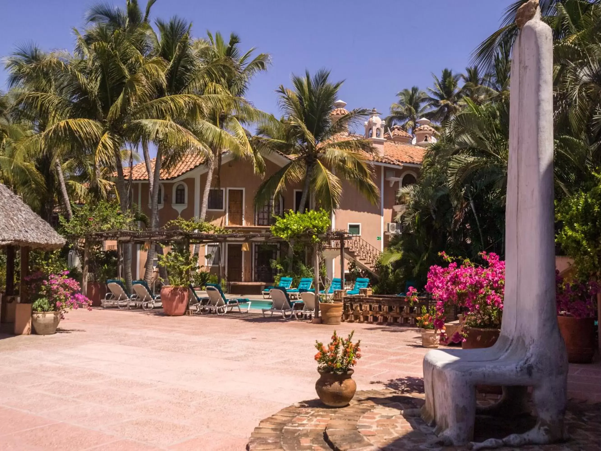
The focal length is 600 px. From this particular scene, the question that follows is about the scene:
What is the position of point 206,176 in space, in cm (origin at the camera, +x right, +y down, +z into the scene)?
(-444, -230, 2842)

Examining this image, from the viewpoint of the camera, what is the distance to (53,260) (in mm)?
14799

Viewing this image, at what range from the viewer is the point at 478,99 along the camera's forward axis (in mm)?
35345

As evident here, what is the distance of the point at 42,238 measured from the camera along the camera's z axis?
13321mm

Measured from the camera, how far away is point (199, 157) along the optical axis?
97.4 feet

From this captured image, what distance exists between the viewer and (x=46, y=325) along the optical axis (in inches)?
526

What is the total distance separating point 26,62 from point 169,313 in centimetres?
1370

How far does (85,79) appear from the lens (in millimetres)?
22022

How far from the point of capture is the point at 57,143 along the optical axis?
21228mm

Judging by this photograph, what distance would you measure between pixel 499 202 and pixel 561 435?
38.2ft

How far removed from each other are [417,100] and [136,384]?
5074cm

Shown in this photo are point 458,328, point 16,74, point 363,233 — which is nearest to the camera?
point 458,328

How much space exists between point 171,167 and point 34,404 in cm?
2022

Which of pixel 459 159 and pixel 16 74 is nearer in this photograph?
pixel 459 159

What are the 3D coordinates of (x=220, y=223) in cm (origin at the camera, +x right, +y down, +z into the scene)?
(-383, -9, 2865)

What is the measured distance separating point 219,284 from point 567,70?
14.0 metres

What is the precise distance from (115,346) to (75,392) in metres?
4.29

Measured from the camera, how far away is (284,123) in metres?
25.4

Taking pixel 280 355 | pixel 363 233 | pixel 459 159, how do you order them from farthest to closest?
pixel 363 233, pixel 459 159, pixel 280 355

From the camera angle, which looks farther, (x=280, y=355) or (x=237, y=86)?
(x=237, y=86)

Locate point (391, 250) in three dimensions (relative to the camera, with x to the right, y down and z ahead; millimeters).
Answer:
(3223, 897, 21178)

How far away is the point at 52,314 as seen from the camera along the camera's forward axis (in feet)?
44.0

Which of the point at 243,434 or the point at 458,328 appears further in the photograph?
the point at 458,328
